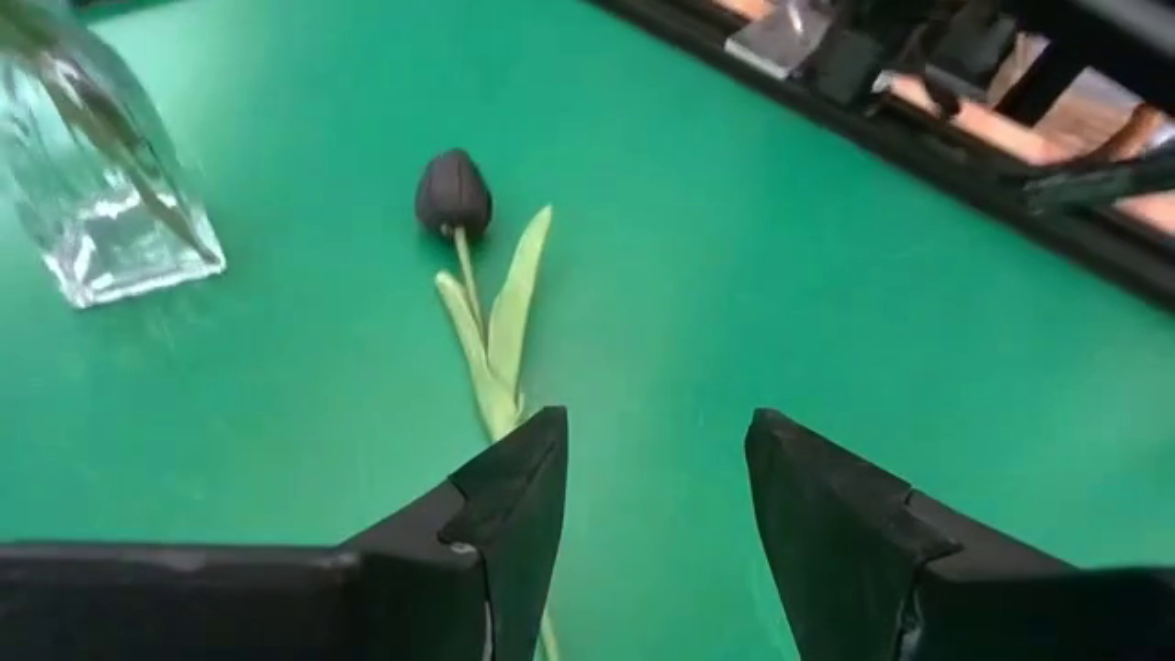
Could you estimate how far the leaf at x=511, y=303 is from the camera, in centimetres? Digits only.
24
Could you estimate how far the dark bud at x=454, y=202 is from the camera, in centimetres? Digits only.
25
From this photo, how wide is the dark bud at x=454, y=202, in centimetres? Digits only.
3
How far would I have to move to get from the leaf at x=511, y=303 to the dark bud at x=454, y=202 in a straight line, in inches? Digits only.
2
